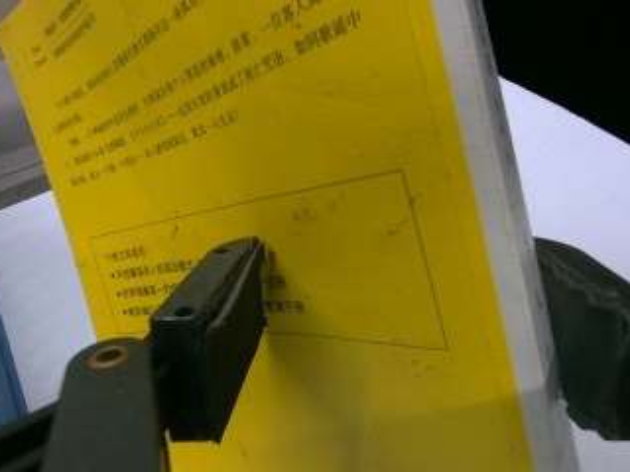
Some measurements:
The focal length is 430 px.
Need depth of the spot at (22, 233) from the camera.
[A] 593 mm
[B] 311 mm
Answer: B
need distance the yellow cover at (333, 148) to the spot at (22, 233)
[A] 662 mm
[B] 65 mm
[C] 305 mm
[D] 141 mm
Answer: C
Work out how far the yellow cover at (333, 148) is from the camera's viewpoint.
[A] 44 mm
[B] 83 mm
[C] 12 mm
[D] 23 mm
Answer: B
